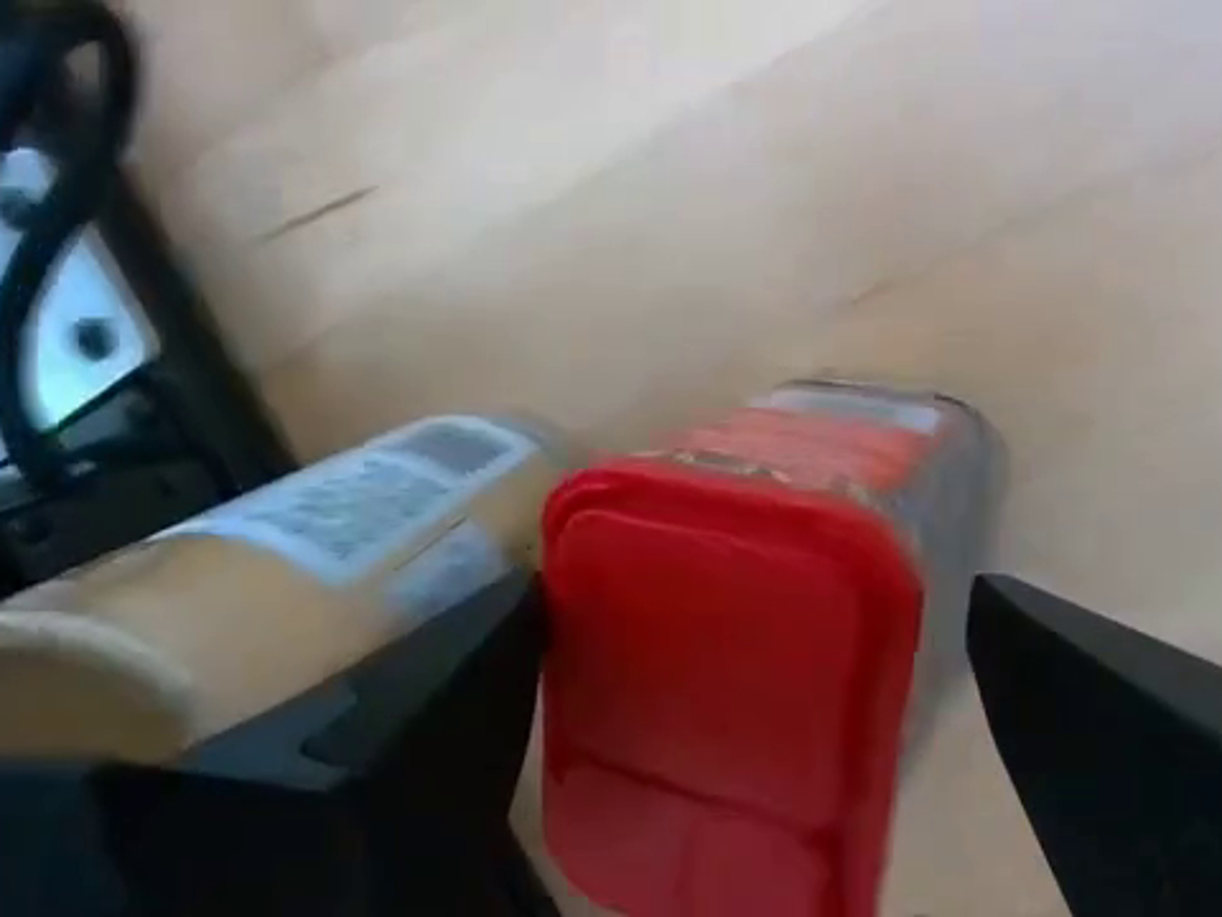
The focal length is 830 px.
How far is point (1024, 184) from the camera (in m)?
0.154
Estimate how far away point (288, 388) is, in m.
0.198
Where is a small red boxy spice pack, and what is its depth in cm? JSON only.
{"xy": [754, 548], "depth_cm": 8.7}
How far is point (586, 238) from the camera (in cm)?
17.4
